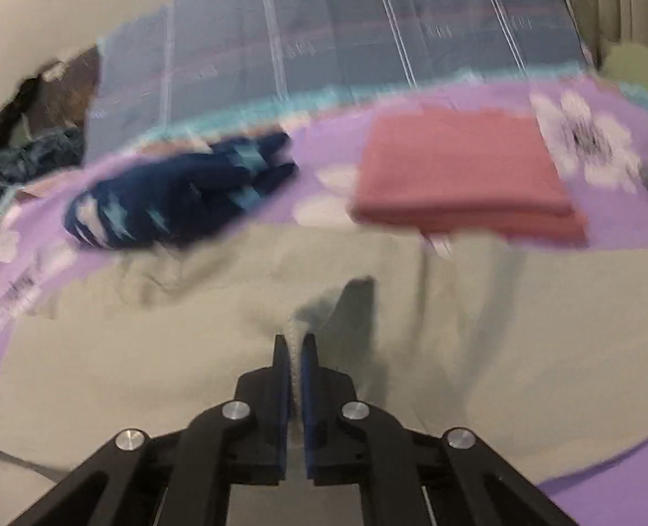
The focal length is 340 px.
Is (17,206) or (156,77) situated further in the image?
(156,77)

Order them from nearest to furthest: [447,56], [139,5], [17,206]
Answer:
[17,206], [447,56], [139,5]

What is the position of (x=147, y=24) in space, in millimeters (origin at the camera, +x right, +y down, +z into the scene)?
(-527, -743, 754)

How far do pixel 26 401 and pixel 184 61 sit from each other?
0.88m

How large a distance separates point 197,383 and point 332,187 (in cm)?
25.0

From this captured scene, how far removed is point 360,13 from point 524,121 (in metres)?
0.59

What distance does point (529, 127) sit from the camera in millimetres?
339

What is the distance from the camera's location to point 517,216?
0.772 feet

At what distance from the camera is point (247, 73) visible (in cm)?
73.1

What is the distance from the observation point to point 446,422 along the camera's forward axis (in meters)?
0.16

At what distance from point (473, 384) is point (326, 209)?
0.20 m

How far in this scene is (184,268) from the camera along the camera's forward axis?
11.30 inches

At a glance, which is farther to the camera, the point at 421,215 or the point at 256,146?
the point at 256,146

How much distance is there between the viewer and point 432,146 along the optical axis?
321 millimetres

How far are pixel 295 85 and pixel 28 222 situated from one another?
0.69 m

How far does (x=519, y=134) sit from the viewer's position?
32.6 cm

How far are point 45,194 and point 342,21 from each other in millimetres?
829

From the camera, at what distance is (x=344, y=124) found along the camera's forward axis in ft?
1.69

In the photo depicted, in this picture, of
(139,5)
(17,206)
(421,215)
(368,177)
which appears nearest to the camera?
(421,215)

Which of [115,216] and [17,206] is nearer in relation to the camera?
[115,216]

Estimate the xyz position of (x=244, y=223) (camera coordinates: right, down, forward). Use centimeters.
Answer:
(-7.9, -3.9, 33.3)

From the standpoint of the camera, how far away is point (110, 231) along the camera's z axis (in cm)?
36.4

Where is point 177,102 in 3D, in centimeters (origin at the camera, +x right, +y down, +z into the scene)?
(-37.0, -41.6, 74.8)
